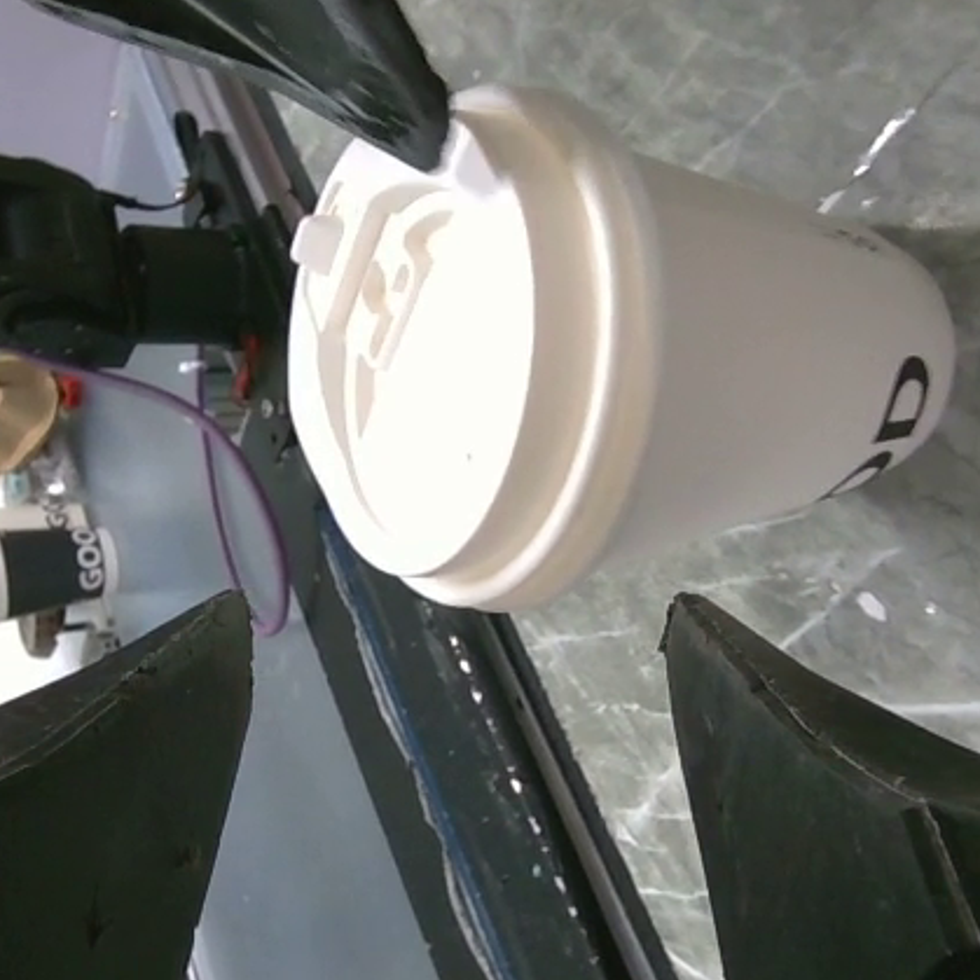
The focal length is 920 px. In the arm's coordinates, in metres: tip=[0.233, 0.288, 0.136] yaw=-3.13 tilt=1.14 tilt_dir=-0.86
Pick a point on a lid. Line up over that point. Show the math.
Lid: pixel (410, 352)
Spot straight below the gripper: (498, 605)
Gap right in the picture ~ -0.019 m
Gap up in the picture ~ 0.043 m
Picture right, in the arm's axes = (cos(yaw), sin(yaw)) = (cos(-3.13), sin(-3.13)) = (-1.000, -0.012)
Picture up, in the arm's axes = (-sin(yaw), cos(yaw)) = (0.012, -1.000)
Move = gap right * picture right + gap up * picture up = -0.019 * (-1.000, -0.012) + 0.043 * (0.012, -1.000) = (0.020, -0.043) m
New position = tip + move = (0.233, 0.288) + (0.020, -0.043) = (0.253, 0.245) m
Length of the move = sqrt(0.020**2 + (-0.043)**2) = 0.047 m
Lined up before the move (within 0.02 m)? 0.047 >= 0.02, so no
